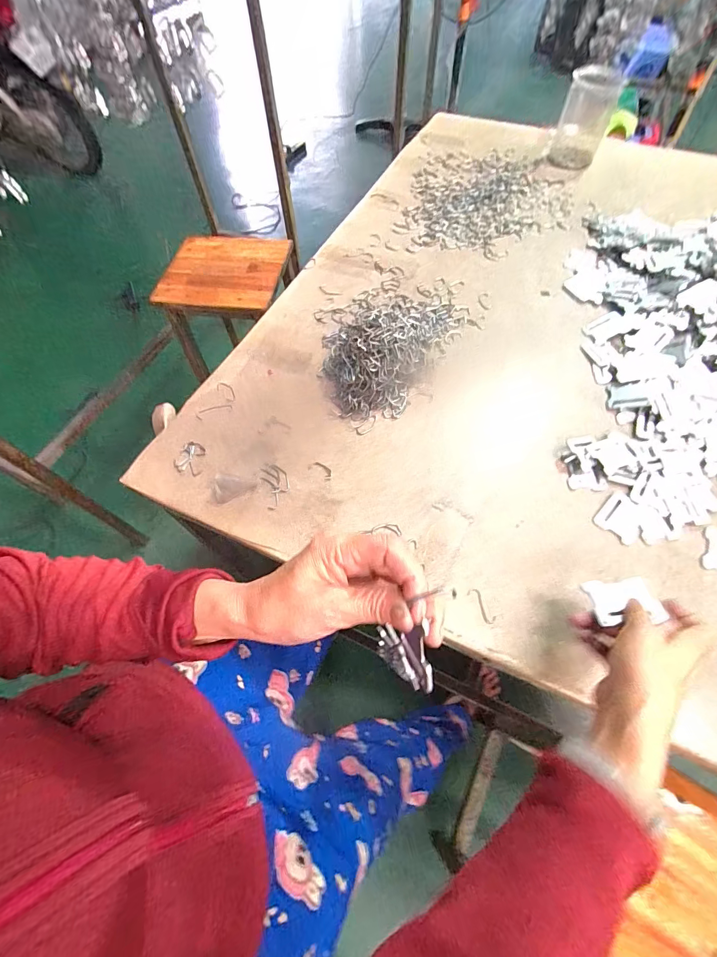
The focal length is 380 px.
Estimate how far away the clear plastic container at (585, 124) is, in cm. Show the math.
Edges: (602, 65), (568, 169)
Actual size ≈ 23.6 cm
Apparent size = √((602 - 568)² + (169 - 65)²) = 109 px
Depth = focal length · actual size / apparent size = 380 · 23.6 / 109 = 82.3 cm
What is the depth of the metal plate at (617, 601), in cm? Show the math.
Edges: (581, 585), (669, 618)
Actual size ≈ 8.3 cm
Apparent size = √((669 - 581)² + (618 - 585)²) = 94 px
Depth = focal length · actual size / apparent size = 380 · 8.3 / 94 = 33.6 cm
